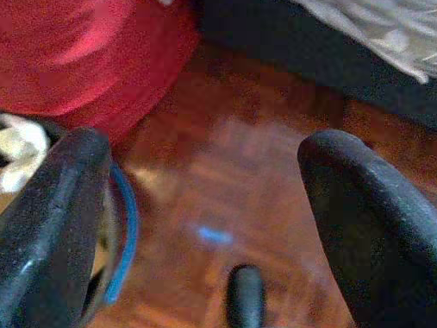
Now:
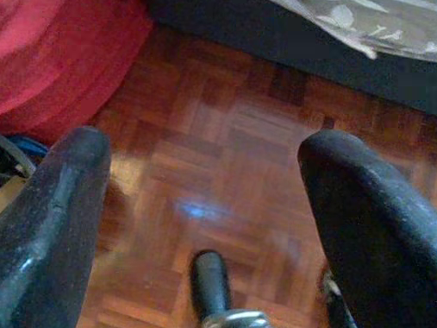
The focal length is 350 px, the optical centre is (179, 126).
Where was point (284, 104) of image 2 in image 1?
[324, 125]
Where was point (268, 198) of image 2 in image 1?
[304, 218]
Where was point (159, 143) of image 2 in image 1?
[197, 155]
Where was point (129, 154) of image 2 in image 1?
[167, 164]
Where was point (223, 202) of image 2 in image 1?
[258, 218]
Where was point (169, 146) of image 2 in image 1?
[207, 158]
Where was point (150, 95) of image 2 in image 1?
[191, 107]
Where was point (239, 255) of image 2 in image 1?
[271, 273]
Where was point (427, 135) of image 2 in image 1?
out of view
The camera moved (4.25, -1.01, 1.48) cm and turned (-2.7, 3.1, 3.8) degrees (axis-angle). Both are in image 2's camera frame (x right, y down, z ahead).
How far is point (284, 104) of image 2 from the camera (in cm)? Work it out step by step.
In image 1: (324, 125)
Lens distortion: small
Without the rotation = (324, 125) rotated by (2.7, -3.1, -3.8) degrees = (302, 100)
Shift in x = 302 - 284 = 18 px
Pixels from centre = 302 - 179 = 123 px
Depth = (focal length · move right - pixels from centre · move ahead) / shift = (350 · 4.25 - 123 · 1.48) / 18 = (1487.5 - 182.04) / 18 = 1305.46 / 18 = 72.5 cm
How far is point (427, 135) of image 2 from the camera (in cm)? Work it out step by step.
In image 1: out of view, so can't triangulate
Depth ≈ 71.4 cm
